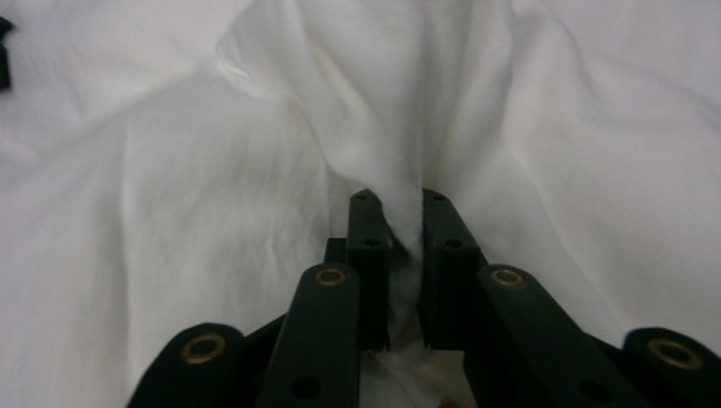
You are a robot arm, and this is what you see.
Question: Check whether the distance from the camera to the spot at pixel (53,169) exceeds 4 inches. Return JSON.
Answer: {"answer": true}

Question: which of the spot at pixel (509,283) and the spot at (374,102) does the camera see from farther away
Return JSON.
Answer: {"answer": "spot at (374,102)"}

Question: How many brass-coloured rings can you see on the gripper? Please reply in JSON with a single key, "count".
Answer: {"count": 4}

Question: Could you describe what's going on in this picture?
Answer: A black two-fingered gripper with brass-coloured rings at its joints is pinching a fold of white cloth. The cloth is bunched up between the fingertips and spreads out in soft creases across nearly the whole view. A small part of a dark object is also visible at the upper left edge.

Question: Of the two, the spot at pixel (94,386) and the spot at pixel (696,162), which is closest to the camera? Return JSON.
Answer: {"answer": "spot at pixel (94,386)"}

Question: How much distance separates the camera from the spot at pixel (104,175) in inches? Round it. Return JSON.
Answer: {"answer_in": 6}

